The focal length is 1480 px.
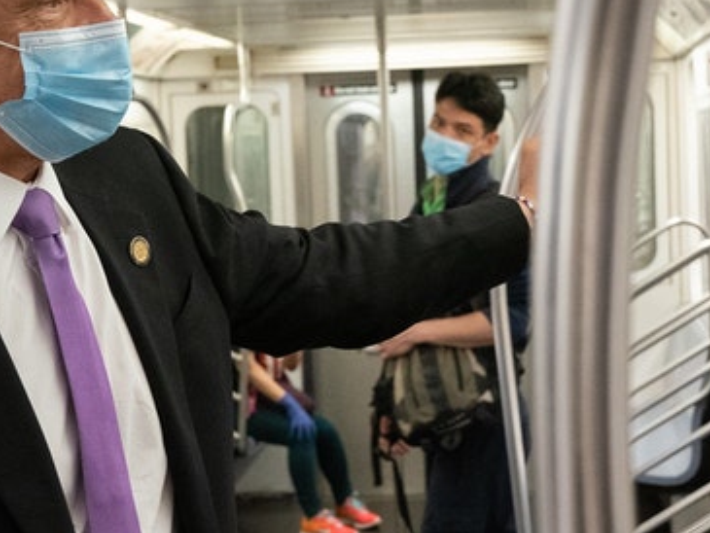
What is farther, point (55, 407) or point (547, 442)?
point (55, 407)

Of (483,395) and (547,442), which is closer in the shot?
(547,442)

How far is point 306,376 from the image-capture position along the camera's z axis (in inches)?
337

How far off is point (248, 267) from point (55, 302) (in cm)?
39

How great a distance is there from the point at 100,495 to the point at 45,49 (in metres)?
0.54

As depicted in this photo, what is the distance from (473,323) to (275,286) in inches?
94.5

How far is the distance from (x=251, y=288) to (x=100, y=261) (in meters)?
0.30

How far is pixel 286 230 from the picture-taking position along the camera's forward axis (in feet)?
6.91

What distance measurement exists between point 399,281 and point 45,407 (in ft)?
1.97

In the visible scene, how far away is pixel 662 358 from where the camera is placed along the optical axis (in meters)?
8.86

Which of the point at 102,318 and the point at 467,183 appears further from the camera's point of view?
the point at 467,183

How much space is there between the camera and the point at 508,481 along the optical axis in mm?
4671

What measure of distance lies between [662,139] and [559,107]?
841cm

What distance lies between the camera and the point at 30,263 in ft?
5.69

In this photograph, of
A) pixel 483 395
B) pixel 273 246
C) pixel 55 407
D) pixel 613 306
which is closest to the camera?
pixel 613 306

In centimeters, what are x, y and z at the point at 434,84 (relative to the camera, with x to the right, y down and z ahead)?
(45, -103, 834)

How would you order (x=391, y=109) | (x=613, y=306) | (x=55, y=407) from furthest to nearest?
(x=391, y=109), (x=55, y=407), (x=613, y=306)

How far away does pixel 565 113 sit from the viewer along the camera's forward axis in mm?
636

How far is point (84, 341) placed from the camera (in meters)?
1.68

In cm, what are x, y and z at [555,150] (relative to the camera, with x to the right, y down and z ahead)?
(9, -5, 65)

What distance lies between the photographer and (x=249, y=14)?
24.3 feet

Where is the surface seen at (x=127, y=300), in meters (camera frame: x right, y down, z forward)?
(-0.27, 0.04, 1.76)

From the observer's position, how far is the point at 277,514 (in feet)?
27.2
